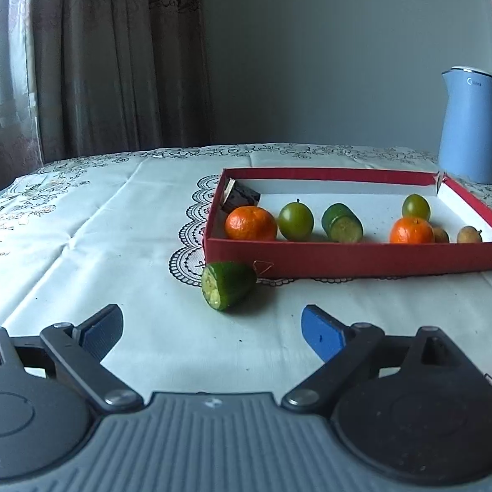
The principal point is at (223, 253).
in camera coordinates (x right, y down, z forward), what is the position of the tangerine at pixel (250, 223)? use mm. (31, -8, 254)
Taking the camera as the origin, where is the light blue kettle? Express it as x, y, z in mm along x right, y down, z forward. (508, -158, 432)
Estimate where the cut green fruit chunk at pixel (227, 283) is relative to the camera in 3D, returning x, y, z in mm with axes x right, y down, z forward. (9, 33, 199)
